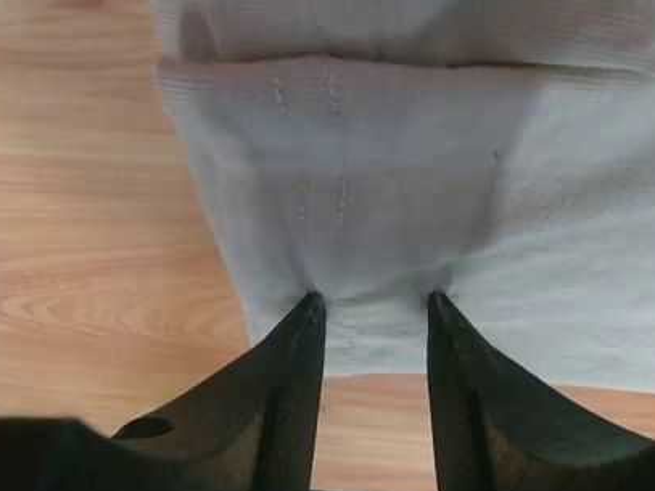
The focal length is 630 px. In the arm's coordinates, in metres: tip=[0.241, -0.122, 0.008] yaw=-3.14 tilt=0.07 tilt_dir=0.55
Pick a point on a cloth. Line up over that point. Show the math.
Cloth: at (556, 78)
Where the gripper would land: (374, 308)
Offset right in the image ≈ 0.027 m
Offset up in the image ≈ 0.069 m
Image right, in the arm's axes = (cos(yaw), sin(yaw)) = (cos(-3.14), sin(-3.14)) = (-1.000, -0.002)
Image up, in the arm's axes = (-sin(yaw), cos(yaw)) = (0.002, -1.000)
Move = offset right · image right + offset up · image up = 0.027 · (-1.000, -0.002) + 0.069 · (0.002, -1.000) = (-0.027, -0.069) m
New position = tip + move = (0.241, -0.122) + (-0.027, -0.069) = (0.214, -0.191) m
Distance to move = √((-0.027)² + (-0.069)²) = 0.074 m
Lined up before the move (within 0.02 m)? 0.074 ≥ 0.02, so no
